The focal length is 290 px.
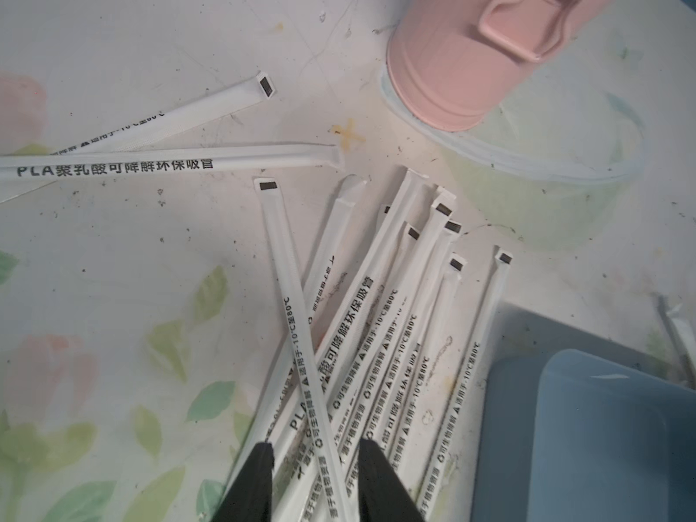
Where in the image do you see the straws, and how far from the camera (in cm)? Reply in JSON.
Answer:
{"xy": [294, 325], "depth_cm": 17.0}

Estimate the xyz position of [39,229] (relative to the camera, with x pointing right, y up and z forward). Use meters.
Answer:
(-0.159, 0.016, 0.134)

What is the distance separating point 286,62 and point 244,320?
0.166m

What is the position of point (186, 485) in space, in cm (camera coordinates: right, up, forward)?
(-8.3, -10.8, 13.5)

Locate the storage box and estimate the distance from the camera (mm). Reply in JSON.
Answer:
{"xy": [607, 452], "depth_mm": 234}

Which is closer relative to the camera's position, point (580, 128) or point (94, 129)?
point (94, 129)

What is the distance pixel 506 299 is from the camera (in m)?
0.231

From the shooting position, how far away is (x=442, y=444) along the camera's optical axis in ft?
0.611

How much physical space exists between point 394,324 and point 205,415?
0.399 ft

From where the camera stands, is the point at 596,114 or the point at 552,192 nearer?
the point at 552,192

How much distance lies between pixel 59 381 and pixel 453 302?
0.765ft

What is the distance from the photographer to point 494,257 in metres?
0.235

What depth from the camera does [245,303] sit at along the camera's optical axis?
0.163 meters

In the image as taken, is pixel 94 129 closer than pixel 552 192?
Yes

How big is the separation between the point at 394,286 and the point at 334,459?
10.3cm

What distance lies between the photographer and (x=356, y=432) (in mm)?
167

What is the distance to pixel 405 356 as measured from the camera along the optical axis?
0.190 m

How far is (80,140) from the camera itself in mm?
149

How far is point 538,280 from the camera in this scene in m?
0.246
